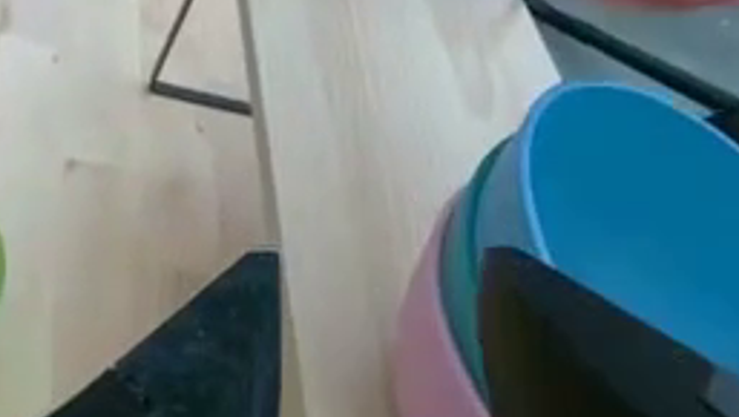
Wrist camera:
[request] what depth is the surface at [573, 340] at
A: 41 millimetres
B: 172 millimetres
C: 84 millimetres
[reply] C: 84 millimetres
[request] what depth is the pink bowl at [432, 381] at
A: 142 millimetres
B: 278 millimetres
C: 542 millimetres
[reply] B: 278 millimetres
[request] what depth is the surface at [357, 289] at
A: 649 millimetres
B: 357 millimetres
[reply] B: 357 millimetres
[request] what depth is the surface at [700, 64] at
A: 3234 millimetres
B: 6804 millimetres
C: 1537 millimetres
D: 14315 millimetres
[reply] A: 3234 millimetres
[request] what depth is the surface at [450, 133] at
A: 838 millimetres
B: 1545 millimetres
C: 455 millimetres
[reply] C: 455 millimetres
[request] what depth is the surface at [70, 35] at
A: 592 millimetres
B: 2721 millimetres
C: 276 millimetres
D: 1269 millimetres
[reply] A: 592 millimetres
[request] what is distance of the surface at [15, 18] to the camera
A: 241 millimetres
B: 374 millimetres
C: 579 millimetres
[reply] C: 579 millimetres
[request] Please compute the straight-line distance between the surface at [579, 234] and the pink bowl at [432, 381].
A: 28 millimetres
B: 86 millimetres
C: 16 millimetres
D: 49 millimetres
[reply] B: 86 millimetres
